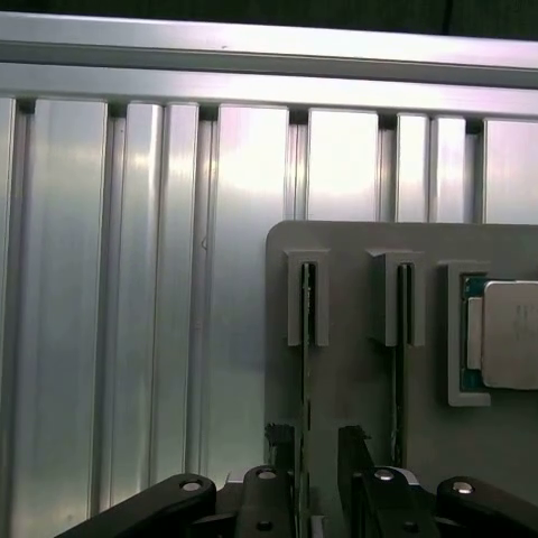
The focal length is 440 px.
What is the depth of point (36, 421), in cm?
18.6
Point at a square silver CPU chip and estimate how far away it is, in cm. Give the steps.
Location: (528, 316)
Endpoints: (528, 281), (528, 389)
Span in the image = 389 - 281 = 108 px
Real span ≈ 4.3 cm
Depth = focal length · real span / span in the image = 440 · 4.3 / 108 = 17.5 cm
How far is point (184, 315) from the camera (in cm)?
19.1
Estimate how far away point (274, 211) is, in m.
0.193
